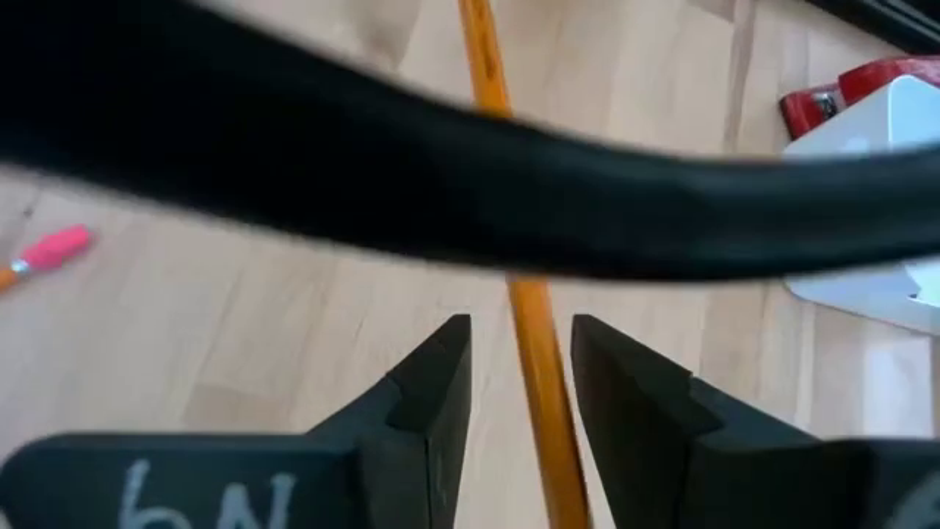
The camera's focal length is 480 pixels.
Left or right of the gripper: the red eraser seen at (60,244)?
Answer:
Left, no doubt.
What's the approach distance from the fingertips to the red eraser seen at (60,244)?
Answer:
Looks like 111 mm.
